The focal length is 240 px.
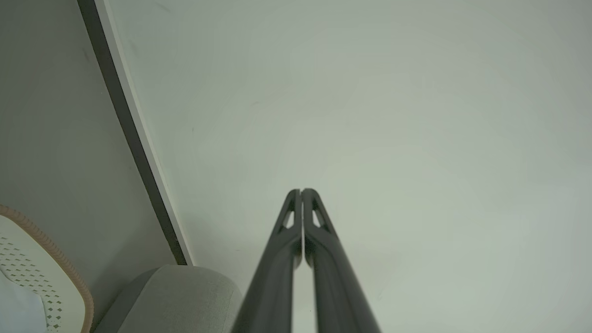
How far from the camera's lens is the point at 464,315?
41.10 inches

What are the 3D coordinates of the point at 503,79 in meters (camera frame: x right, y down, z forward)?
(0.493, -0.208, 0.556)

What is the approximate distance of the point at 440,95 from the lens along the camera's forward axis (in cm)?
58.7

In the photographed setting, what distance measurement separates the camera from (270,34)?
21.07 inches

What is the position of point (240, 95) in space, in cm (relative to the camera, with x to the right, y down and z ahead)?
(-13.6, -17.7, 60.4)

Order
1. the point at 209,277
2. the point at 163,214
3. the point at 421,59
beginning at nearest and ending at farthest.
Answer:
the point at 421,59 → the point at 209,277 → the point at 163,214

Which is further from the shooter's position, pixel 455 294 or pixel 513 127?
pixel 455 294

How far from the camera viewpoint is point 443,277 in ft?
3.009

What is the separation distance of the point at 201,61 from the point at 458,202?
0.834 meters

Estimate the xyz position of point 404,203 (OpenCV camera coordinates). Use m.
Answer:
(0.345, 0.116, 0.751)

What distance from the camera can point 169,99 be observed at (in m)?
0.615

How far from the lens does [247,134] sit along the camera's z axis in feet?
2.156

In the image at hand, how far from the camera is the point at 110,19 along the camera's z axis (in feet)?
1.707

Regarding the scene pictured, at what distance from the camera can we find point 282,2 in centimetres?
50.5

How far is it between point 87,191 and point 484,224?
3.784ft

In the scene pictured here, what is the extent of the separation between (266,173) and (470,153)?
579 mm

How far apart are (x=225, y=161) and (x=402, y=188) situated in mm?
536

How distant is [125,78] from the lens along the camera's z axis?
583 mm

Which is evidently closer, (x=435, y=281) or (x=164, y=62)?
(x=164, y=62)

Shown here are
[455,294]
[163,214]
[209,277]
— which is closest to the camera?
[209,277]

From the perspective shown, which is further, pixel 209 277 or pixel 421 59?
pixel 209 277

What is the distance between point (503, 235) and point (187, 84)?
3.569ft

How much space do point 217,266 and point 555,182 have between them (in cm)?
117.7
